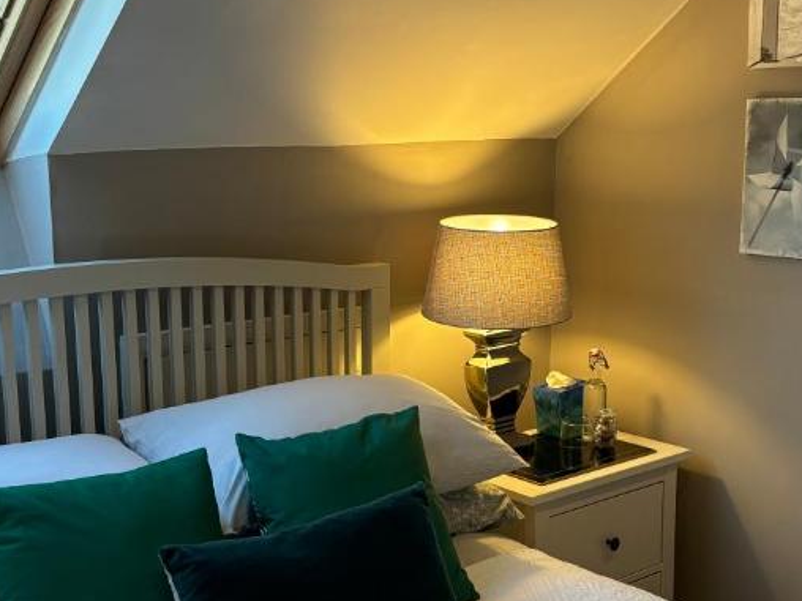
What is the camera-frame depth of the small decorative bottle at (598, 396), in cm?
310.9
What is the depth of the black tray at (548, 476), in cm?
296.9
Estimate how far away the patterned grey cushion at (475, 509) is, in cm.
256.4
